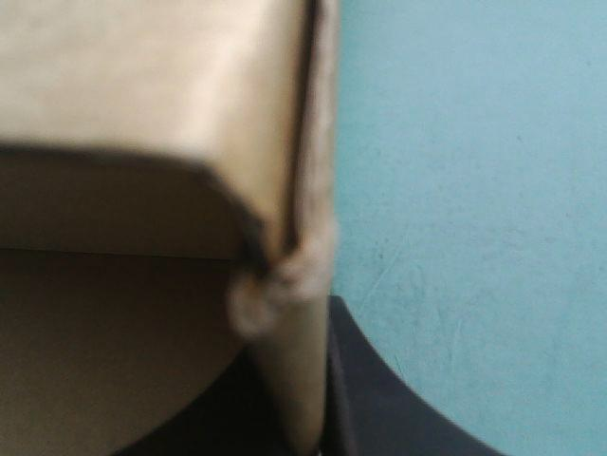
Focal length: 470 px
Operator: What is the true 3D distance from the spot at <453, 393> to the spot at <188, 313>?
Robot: approx. 5.0 inches
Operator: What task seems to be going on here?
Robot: Possibly handling a cardboard box
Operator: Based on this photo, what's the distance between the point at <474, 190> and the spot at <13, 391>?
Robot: approx. 9.9 inches
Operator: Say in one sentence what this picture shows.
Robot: A blurry close-up shows the corner and edges of what looks like a brown cardboard box against a plain teal surface.
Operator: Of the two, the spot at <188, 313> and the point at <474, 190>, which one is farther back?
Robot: the point at <474, 190>
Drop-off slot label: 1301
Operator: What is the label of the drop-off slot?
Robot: The drop-off slot label is 1301.
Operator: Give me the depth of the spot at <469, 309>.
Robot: approx. 9.1 inches
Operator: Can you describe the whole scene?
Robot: Tan and brown cardboard-like panels, probably part of a box, fill the left side and are out of focus up close. A plain blue-green surface with faint scratches takes up the right side, and there is a dark area at the bottom.
